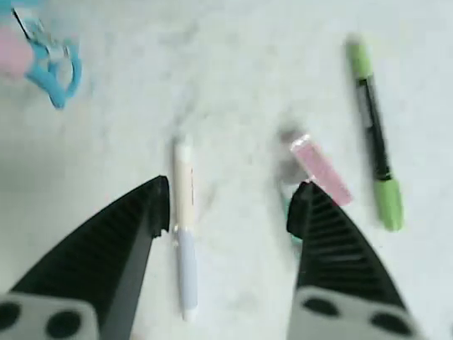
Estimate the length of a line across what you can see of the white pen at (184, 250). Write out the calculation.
True size: about 13.2 cm
Opposite edges: (181, 138), (187, 318)
Size in the image = sqrt((187 - 181)^2 + (318 - 138)^2) = 180 px
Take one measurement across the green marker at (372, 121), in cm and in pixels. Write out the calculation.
True size: about 14.1 cm
Opposite edges: (356, 38), (394, 230)
Size in the image = sqrt((394 - 356)^2 + (230 - 38)^2) = 196 px
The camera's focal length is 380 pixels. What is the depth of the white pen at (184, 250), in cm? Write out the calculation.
Depth = focal length * true size / size in the image = 380 * 13.2 / 180 = 27.9 cm
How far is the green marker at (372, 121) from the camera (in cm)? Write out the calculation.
Depth = focal length * true size / size in the image = 380 * 14.1 / 196 = 27.3 cm
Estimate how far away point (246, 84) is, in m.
0.264
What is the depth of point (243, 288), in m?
0.280
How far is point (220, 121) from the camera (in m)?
0.265
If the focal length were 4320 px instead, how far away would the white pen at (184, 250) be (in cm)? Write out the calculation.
Depth = focal length * true size / size in the image = 4320 * 13.2 / 180 = 316.8 cm
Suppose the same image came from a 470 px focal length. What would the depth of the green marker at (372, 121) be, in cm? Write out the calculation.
Depth = focal length * true size / size in the image = 470 * 14.1 / 196 = 33.8 cm
